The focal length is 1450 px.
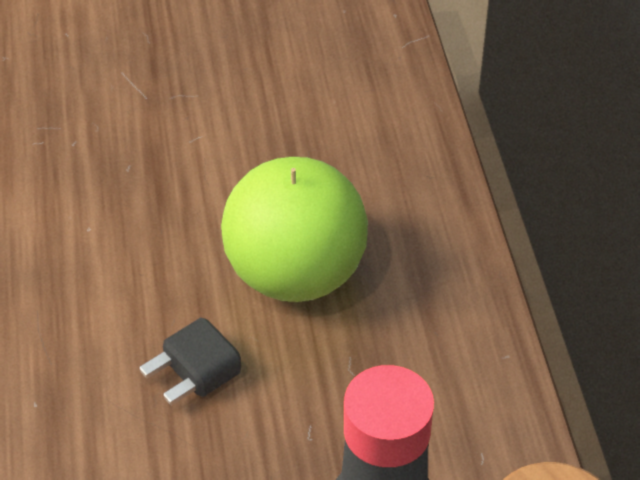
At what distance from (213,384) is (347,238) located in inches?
4.11

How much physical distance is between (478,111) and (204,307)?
4.675ft

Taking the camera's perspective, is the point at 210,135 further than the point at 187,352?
Yes

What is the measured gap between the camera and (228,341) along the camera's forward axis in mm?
767

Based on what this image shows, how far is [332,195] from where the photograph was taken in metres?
0.766

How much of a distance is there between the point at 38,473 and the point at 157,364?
83mm

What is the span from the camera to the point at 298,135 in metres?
0.893

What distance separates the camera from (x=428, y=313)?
31.57 inches

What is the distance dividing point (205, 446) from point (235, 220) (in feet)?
0.394

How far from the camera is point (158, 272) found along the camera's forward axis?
2.697ft

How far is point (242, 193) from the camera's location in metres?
0.773

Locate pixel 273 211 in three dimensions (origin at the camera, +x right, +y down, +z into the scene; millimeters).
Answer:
(-24, -15, 758)

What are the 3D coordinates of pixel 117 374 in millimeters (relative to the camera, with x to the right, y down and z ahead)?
(-109, 72, 776)

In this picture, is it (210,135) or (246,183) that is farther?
(210,135)

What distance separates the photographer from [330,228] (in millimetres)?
760

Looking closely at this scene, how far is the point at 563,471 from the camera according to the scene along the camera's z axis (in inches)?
23.28
